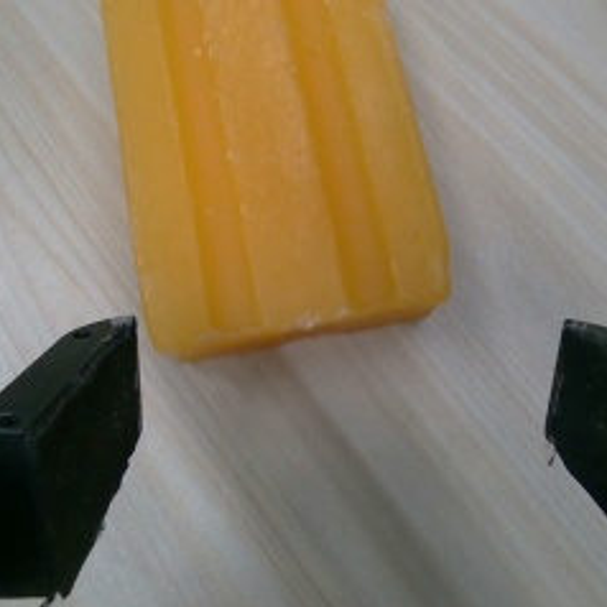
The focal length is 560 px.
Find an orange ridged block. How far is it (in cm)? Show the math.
Pixel: (292, 241)
Edge pixels: (125, 182), (418, 144)
Apparent size = √((418 − 125)² + (182 − 144)²) = 295 px
Physical size ≈ 6.9 cm
Distance = focal length × physical size / apparent size = 560 × 6.9 / 295 = 13.1 cm
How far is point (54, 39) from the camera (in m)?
0.17
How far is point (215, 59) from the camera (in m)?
0.14
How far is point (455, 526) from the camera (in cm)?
14.2
